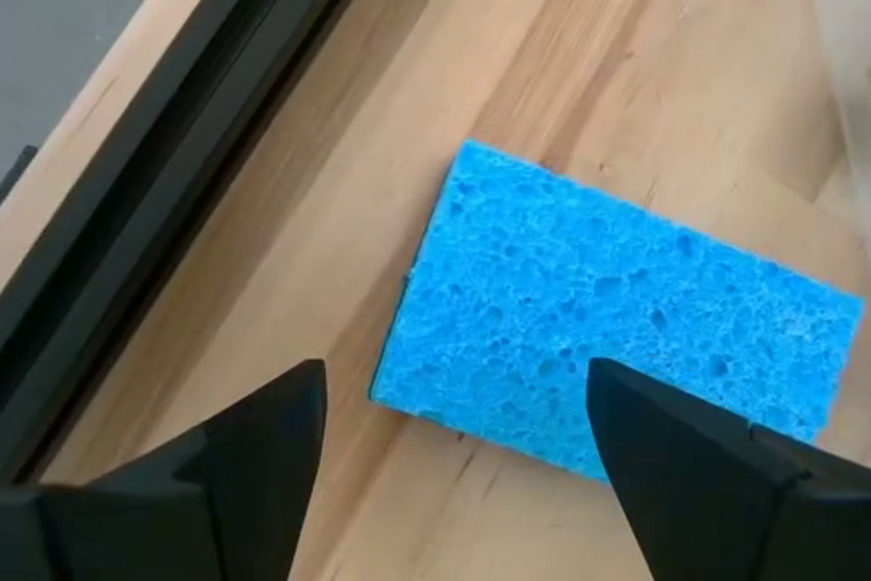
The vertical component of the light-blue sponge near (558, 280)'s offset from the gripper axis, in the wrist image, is 1.9 centimetres up.
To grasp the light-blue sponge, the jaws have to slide right.
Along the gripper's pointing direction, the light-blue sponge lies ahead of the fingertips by 1.3 centimetres.
